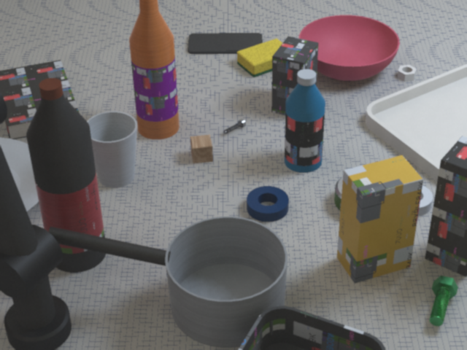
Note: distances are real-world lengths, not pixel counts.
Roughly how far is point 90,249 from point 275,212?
32.5 centimetres

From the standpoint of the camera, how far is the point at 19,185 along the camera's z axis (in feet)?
5.088

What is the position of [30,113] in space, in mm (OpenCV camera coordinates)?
(-368, -112, 1668)

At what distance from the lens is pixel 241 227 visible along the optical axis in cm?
135.0

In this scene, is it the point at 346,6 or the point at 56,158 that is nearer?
the point at 56,158

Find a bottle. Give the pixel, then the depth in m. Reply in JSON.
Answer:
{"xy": [304, 125], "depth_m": 1.510}

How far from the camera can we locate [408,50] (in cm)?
187.8

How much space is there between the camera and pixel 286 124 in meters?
1.537

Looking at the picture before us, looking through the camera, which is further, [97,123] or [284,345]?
[97,123]

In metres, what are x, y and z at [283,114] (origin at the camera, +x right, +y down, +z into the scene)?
(0.092, -0.113, 1.704)

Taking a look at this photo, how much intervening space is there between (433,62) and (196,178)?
1.925 ft

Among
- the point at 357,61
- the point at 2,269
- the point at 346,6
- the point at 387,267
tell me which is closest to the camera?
the point at 2,269

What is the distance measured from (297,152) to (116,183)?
0.308 meters

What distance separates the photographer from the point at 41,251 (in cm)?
119.7

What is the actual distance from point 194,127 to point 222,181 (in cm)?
16.3

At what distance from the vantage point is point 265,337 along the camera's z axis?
4.121 feet

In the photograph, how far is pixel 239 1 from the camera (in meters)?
2.049

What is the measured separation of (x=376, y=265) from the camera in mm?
1360
